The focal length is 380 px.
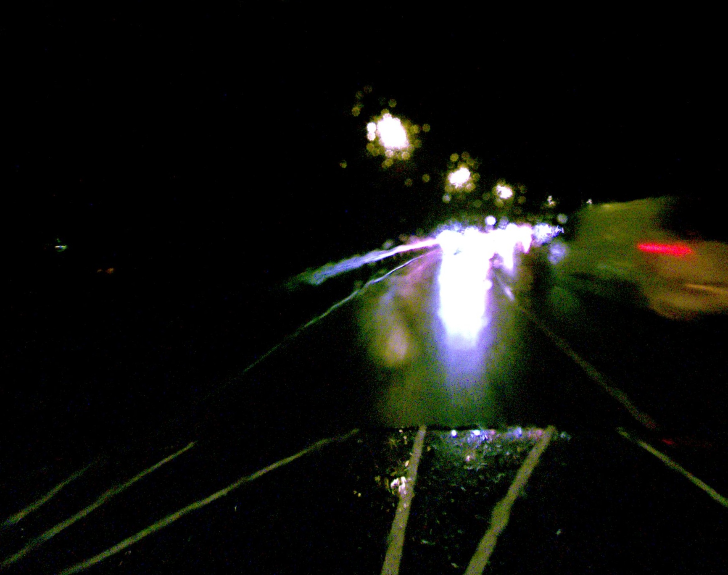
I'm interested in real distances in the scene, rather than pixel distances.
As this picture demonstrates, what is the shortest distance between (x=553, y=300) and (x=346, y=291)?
17.6 ft

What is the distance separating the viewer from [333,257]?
84.4 feet

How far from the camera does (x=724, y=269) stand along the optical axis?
3.34 metres

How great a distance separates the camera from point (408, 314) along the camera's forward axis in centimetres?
785

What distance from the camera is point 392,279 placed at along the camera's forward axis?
13363 millimetres

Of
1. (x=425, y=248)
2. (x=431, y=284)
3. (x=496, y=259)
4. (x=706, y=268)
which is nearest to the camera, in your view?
(x=706, y=268)

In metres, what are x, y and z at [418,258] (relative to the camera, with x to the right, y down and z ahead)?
(3.14, -1.67, 22.00)

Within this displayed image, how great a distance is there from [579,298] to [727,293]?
12.0 ft

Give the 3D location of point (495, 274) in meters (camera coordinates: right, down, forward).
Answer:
(4.81, -0.44, 13.56)

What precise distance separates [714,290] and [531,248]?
2496cm

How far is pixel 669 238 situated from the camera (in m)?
4.09

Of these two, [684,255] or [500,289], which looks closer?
[684,255]

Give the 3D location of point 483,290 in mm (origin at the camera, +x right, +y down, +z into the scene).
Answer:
(3278, 106, 10257)

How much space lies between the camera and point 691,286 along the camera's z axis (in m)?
3.73

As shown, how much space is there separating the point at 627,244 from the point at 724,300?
1.84 m

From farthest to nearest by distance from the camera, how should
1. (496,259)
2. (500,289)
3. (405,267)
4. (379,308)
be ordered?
(496,259)
(405,267)
(500,289)
(379,308)

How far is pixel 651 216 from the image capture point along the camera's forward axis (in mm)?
4507

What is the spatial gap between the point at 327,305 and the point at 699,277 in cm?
696

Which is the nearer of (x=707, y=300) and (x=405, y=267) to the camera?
(x=707, y=300)

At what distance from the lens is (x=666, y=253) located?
410 centimetres

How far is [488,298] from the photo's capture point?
905 centimetres

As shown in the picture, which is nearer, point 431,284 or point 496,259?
point 431,284

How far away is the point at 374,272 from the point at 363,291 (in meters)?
4.38
